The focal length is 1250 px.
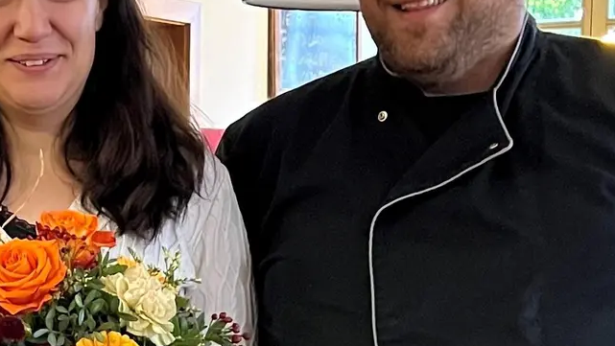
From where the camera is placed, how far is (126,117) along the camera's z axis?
5.47ft

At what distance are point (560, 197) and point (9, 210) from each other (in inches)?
27.7

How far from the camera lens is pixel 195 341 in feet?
4.19

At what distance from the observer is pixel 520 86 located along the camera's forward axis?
1.72 meters

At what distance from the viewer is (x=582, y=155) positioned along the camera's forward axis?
1668 millimetres

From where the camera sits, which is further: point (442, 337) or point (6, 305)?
point (442, 337)

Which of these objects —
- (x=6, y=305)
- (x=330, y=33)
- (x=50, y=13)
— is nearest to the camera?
(x=6, y=305)

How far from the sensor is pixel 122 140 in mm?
1643

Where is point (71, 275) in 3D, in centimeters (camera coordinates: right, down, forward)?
(-24, 11, 126)

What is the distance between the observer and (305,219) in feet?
5.59

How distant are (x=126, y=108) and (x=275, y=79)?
17.2 ft

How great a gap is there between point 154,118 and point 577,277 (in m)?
0.58

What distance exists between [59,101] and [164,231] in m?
0.21

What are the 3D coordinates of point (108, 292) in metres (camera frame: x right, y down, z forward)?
(-0.20, 0.12, 1.26)

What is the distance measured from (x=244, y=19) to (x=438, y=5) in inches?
198

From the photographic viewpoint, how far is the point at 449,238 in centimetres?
163

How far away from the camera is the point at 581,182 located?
165 centimetres

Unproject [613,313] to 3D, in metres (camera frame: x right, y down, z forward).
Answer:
(0.37, 0.17, 1.61)

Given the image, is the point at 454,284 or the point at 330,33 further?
the point at 330,33

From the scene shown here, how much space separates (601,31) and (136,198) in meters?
7.41

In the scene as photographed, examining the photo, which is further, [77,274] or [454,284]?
[454,284]

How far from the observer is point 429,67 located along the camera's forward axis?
1.68 meters

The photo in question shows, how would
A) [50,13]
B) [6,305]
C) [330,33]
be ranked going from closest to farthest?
1. [6,305]
2. [50,13]
3. [330,33]
